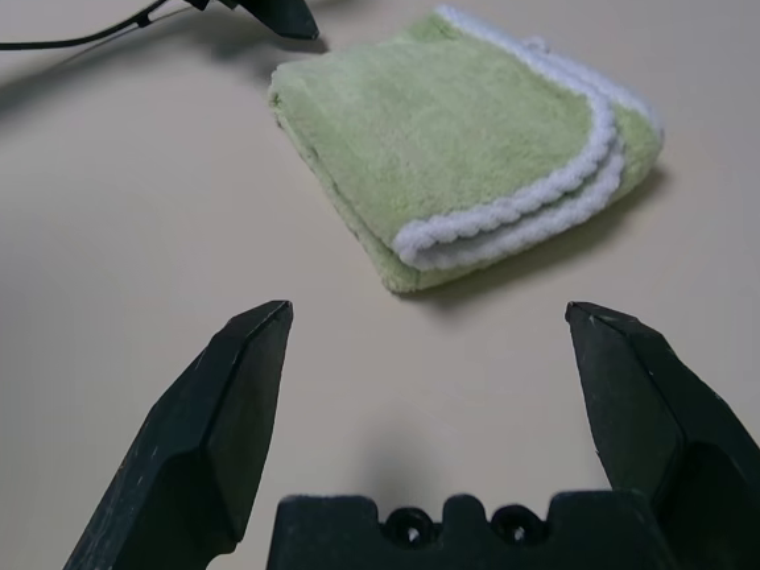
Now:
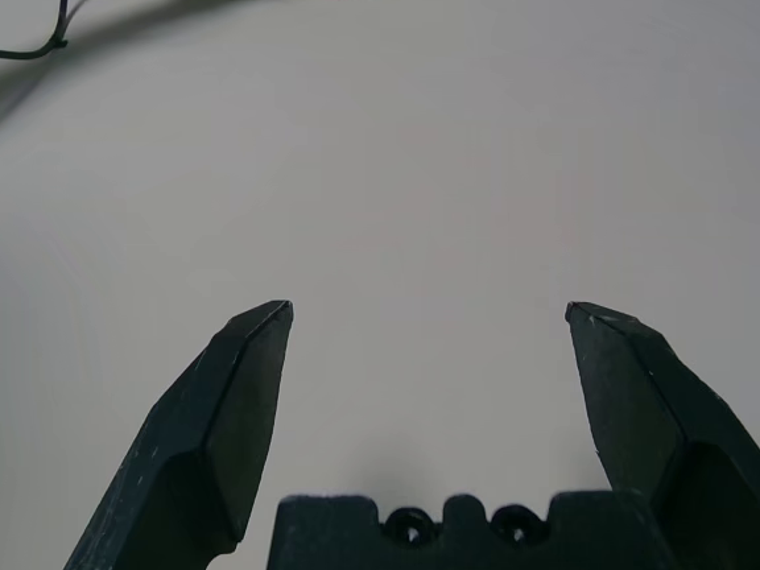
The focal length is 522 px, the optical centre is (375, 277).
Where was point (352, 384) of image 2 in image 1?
[376, 327]
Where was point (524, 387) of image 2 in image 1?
[556, 320]
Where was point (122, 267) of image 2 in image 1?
[149, 233]
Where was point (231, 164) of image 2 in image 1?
[252, 130]
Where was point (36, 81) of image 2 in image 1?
[68, 73]
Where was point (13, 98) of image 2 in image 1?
[48, 90]
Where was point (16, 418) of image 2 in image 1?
[54, 375]
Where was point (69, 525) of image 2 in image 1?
[103, 470]
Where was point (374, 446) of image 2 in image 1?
[399, 385]
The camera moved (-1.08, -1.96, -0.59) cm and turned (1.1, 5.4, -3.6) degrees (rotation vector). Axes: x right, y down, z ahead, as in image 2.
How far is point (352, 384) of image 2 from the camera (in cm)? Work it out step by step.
Same point in image 1: (376, 327)
Lens distortion: small
Corrected for the turn = (376, 327) rotated by (-1.1, -5.4, 3.6) degrees = (323, 336)
Parallax in y = 336 - 384 = -48 px
Pixels from centre = 336 - 277 = 59 px
Depth = (focal length · move down - pixels from centre · move ahead) / parallax = (522 · (-1.96) - 59 · (-0.59)) / (-48) = (-1023.12 - (-34.81)) / (-48) = -988.31 / (-48) = 20.6 cm
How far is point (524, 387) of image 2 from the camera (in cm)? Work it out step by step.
Same point in image 1: (556, 320)
Lens distortion: small
Corrected for the turn = (556, 320) rotated by (-1.1, -5.4, 3.6) degrees = (500, 338)
Parallax in y = 338 - 387 = -49 px
Pixels from centre = 338 - 277 = 61 px
Depth = (focal length · move down - pixels from centre · move ahead) / parallax = (522 · (-1.96) - 61 · (-0.59)) / (-49) = (-1023.12 - (-35.99)) / (-49) = -987.13 / (-49) = 20.1 cm
